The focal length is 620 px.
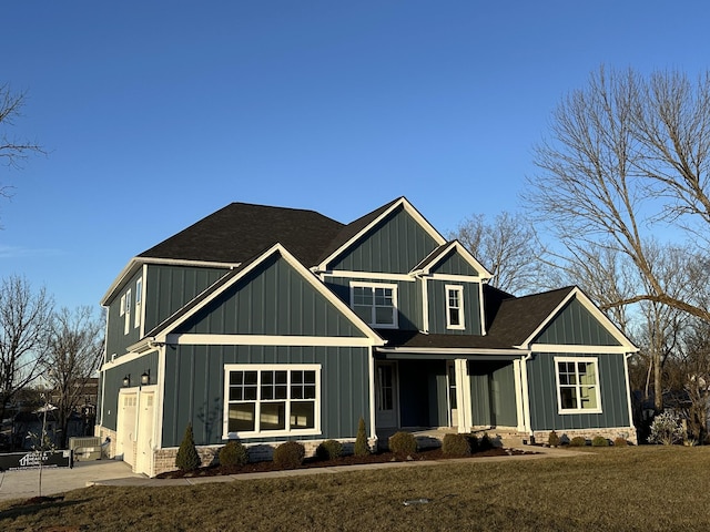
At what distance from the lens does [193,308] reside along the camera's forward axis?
15453 mm

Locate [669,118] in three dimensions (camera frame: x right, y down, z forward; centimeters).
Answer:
(1088, -512, 2141)

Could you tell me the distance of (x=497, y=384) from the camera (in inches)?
858

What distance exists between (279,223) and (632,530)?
1767 cm

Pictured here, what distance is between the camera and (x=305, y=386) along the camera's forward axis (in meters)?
16.6

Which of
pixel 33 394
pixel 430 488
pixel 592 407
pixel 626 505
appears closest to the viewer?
pixel 626 505

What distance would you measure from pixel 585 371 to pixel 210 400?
42.4ft

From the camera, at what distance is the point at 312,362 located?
55.0ft

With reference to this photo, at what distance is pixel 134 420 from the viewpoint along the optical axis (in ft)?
59.5

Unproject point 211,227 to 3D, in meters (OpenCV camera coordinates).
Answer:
(-5.10, -1.36, 21.98)

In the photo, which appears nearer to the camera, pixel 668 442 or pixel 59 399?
pixel 668 442

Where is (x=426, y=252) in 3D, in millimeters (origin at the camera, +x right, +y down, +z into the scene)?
(2564, -497, 22172)

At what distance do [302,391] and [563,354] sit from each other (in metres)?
9.57

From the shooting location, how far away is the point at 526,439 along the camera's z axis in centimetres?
1964

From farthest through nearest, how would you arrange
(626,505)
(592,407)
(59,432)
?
(59,432) → (592,407) → (626,505)

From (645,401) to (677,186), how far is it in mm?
22760

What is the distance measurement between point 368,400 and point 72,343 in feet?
108

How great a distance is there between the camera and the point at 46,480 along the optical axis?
15.4 meters

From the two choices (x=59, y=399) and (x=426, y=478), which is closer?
(x=426, y=478)

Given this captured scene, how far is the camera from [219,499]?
37.8ft

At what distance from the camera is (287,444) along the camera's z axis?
15414mm

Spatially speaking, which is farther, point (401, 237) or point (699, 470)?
point (401, 237)

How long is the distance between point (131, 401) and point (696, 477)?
15.3 metres
